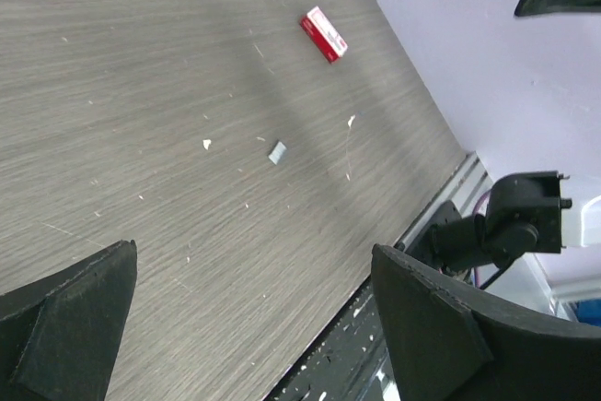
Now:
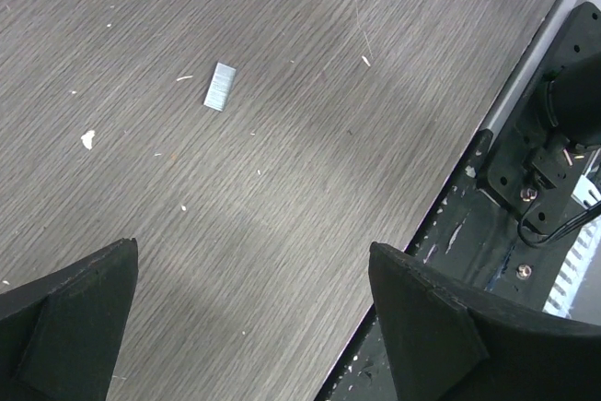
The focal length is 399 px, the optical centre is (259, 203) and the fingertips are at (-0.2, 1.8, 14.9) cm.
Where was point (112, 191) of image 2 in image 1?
[212, 177]
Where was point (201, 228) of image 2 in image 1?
[253, 221]
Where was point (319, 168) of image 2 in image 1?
[319, 220]
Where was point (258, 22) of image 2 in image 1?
[302, 130]
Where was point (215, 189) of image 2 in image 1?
[265, 203]
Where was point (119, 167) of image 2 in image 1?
[218, 166]
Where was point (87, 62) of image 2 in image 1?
[216, 105]
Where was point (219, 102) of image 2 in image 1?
[276, 159]
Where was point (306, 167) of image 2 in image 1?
[312, 216]
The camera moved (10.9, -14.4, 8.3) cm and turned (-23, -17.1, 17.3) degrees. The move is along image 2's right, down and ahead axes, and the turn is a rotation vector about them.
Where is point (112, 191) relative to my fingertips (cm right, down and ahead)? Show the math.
In image 1: (212, 177)
Lens distortion: small
Corrected for the turn = (212, 177) rotated by (23, 17.1, -17.3) degrees = (300, 1)
Disparity in y = 1 - 191 = -190 px
Pixels from centre = 1 - 203 = -202 px
Depth = (focal length * move down - pixels from centre * move ahead) / disparity = (399 * (-14.4) - (-202) * 8.3) / (-190) = (-5745.6 - (-1676.6)) / (-190) = -4069 / (-190) = 21.4 cm
Right of the camera = (x - centre x) * depth / focal length = (112 - 259) * 21.4 / 399 = -7.9 cm
Down from the camera = (y - centre y) * depth / focal length = (191 - 203) * 21.4 / 399 = -0.6 cm
From the fingertips = (right, down, depth) - fingertips = (-7.9, -0.6, 21.4) - (-0.2, 1.8, 14.9) = (-7.7, -2.4, 6.5) cm
Is that point where the fingertips would close? no
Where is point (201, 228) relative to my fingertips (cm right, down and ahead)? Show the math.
In image 1: (253, 221)
Lens distortion: small
Corrected for the turn = (253, 221) rotated by (23, 17.1, -17.3) degrees = (359, 34)
Disparity in y = 34 - 228 = -194 px
Pixels from centre = 34 - 203 = -169 px
Depth = (focal length * move down - pixels from centre * move ahead) / disparity = (399 * (-14.4) - (-169) * 8.3) / (-194) = (-5745.6 - (-1402.7)) / (-194) = -4342.9 / (-194) = 22.4 cm
Right of the camera = (x - centre x) * depth / focal length = (201 - 259) * 22.4 / 399 = -3.3 cm
Down from the camera = (y - centre y) * depth / focal length = (228 - 203) * 22.4 / 399 = 1.4 cm
From the fingertips = (right, down, depth) - fingertips = (-3.3, 1.4, 22.4) - (-0.2, 1.8, 14.9) = (-3.1, -0.4, 7.5) cm
Is that point where the fingertips would close? no
